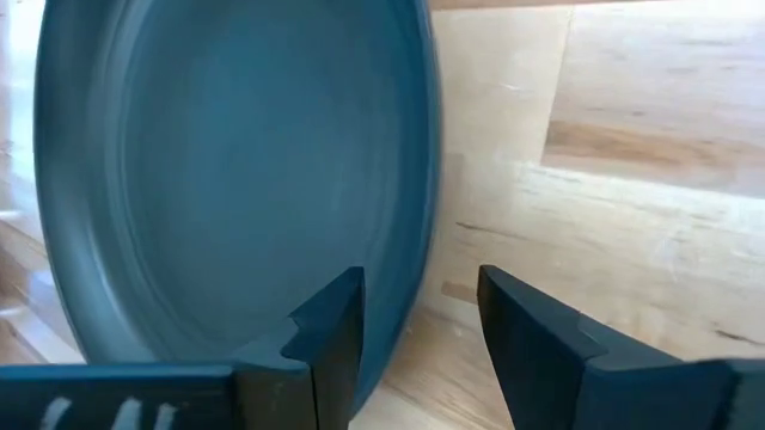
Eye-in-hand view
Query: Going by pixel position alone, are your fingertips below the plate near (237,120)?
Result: yes
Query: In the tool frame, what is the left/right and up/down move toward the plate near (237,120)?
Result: 8.3 centimeters to the left; 3.4 centimeters up
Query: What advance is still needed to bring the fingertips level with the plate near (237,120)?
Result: 9.1 centimeters
